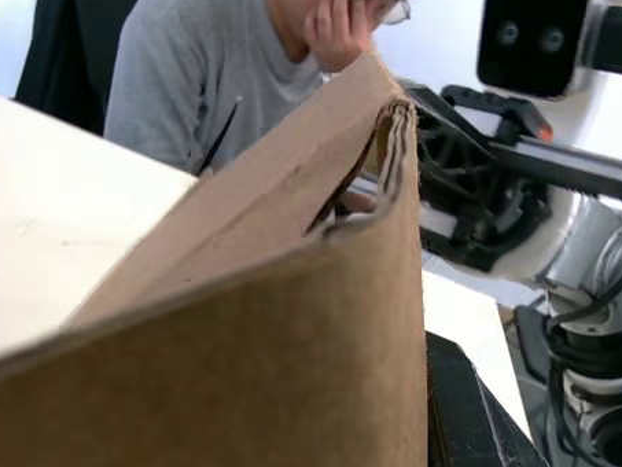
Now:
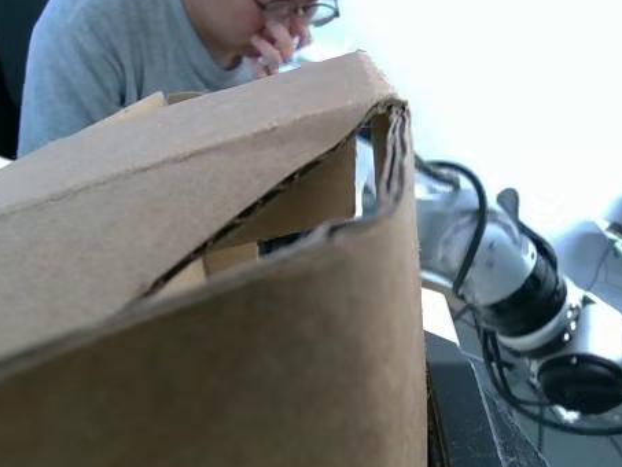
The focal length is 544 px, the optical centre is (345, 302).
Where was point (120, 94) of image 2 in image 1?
[201, 84]
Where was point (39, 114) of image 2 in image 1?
[122, 98]
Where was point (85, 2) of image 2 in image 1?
out of view
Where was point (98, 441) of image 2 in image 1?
on the gripper
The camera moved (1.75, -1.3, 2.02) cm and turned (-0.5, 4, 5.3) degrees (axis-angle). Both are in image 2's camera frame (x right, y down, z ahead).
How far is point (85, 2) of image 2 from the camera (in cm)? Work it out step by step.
In image 1: out of view, so can't triangulate
Depth ≈ 75.5 cm
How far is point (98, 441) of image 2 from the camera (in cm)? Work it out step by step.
In image 1: it moves with the camera, so can't triangulate
Depth ≈ 4.7 cm
